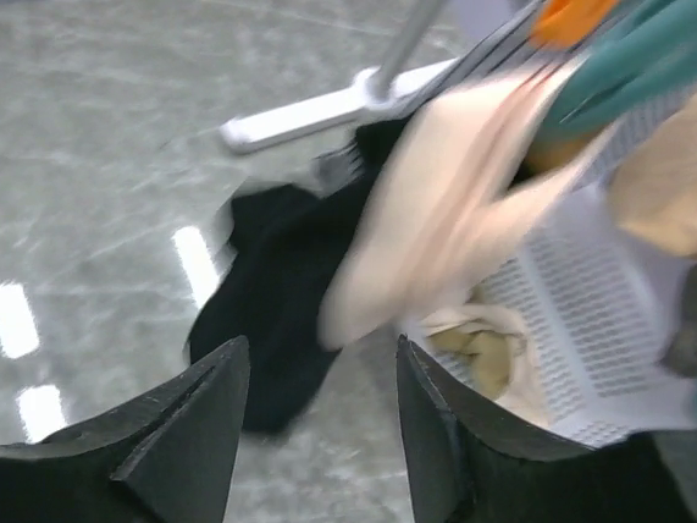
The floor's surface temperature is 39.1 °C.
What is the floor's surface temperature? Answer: The floor's surface temperature is 39.1 °C.
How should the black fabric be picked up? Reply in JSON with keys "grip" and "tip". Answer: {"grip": "pinch a fold between the jaws", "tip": "lift slowly so it doesn't snag"}
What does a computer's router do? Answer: Forwards data between networks
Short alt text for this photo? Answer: Gripper above blurry fabrics and a basket
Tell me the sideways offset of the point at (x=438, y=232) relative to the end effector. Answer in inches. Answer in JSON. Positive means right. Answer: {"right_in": 1.3}
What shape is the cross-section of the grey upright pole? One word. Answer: Round
